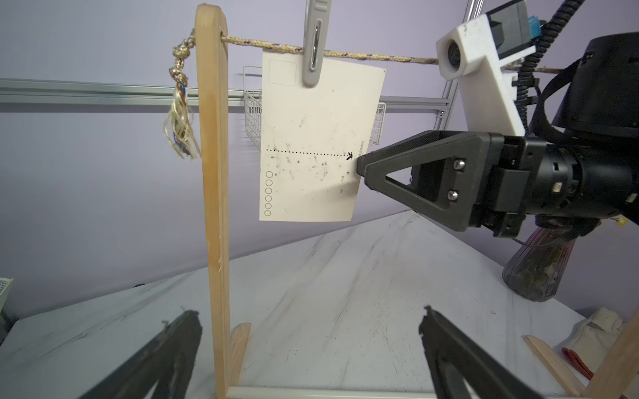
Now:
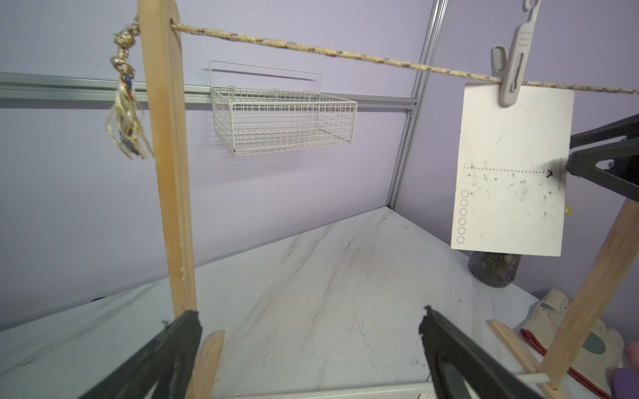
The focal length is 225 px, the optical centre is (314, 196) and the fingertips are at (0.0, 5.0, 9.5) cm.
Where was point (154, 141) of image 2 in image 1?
[202, 142]
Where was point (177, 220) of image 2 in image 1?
[221, 214]
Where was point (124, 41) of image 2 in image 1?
[181, 53]
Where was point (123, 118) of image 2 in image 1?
[178, 122]
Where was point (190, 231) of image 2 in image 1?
[227, 225]
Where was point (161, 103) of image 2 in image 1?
[210, 107]
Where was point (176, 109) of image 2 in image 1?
[221, 113]
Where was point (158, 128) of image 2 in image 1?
[207, 130]
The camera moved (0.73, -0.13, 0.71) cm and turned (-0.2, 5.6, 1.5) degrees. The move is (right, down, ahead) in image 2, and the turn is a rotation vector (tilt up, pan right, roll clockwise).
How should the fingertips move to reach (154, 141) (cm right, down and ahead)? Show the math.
In image 1: (202, 142)
Lens distortion: small
Without the rotation = (202, 142) rotated by (0.2, -5.6, -1.5) degrees = (171, 142)
Shift in x = 171 − 154 = 17 px
Pixels from centre = 171 − 314 = -143 px
Depth = (focal length × move right − pixels from centre × move ahead) ÷ shift = (225 × 0.73 − (-143) × 0.71) ÷ 17 = (164.25 − (-101.53)) ÷ 17 = 265.78 ÷ 17 = 15.6 cm
Right of the camera ≈ -11.1 cm
Down from the camera ≈ -3.6 cm
From the fingertips = (right, down, depth) − fingertips = (-11.1, -3.6, 15.6) − (0.0, 5.0, 9.5) = (-11.1, -8.6, 6.1) cm
Between the fingers? no
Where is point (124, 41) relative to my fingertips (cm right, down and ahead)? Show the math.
In image 1: (181, 53)
Lens distortion: small
Without the rotation = (181, 53) rotated by (0.2, -5.6, -1.5) degrees = (145, 46)
Shift in x = 145 − 124 = 21 px
Pixels from centre = 145 − 314 = -169 px
Depth = (focal length × move right − pixels from centre × move ahead) ÷ shift = (225 × 0.73 − (-169) × 0.71) ÷ 21 = (164.25 − (-119.99)) ÷ 21 = 284.24 ÷ 21 = 13.5 cm
Right of the camera ≈ -11.5 cm
Down from the camera ≈ -8.7 cm
From the fingertips = (right, down, depth) − fingertips = (-11.5, -8.7, 13.5) − (0.0, 5.0, 9.5) = (-11.5, -13.7, 4.0) cm
Between the fingers? no
